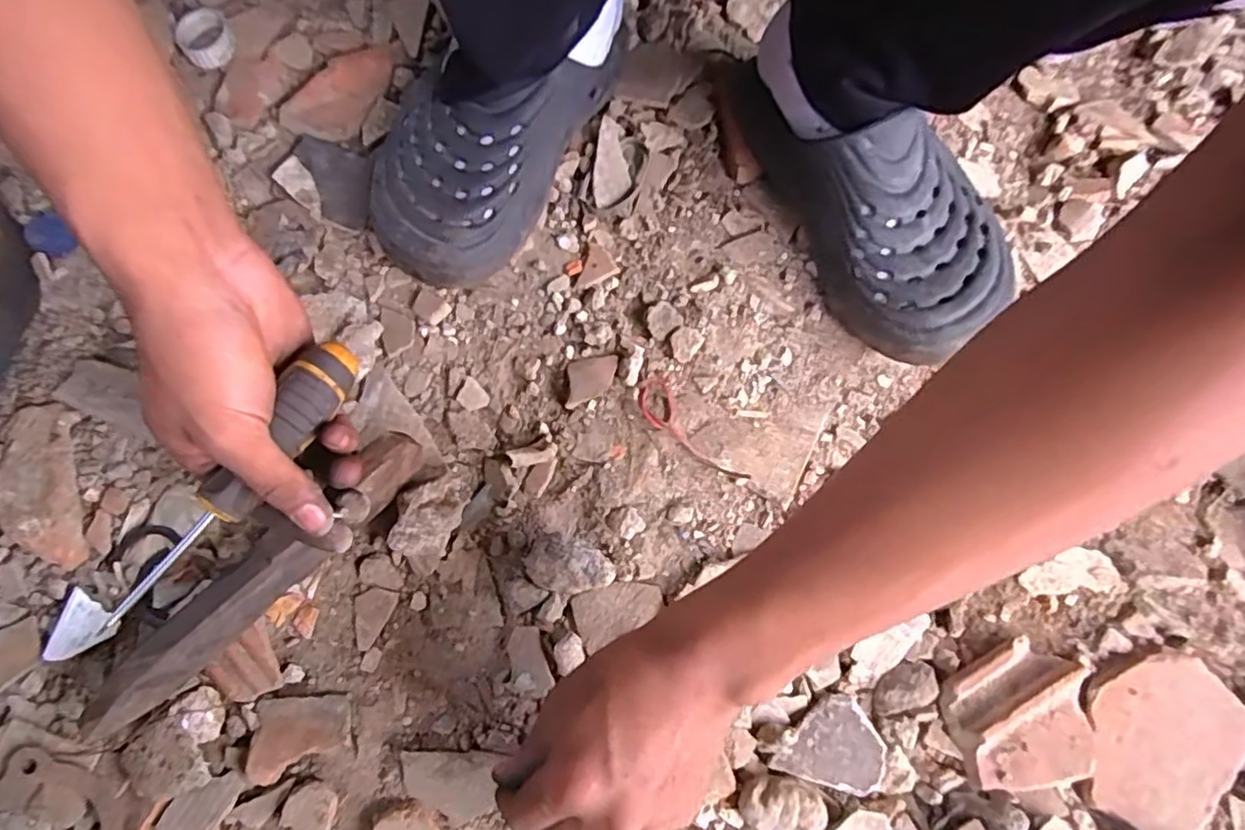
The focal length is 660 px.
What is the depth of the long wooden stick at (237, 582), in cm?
39.6
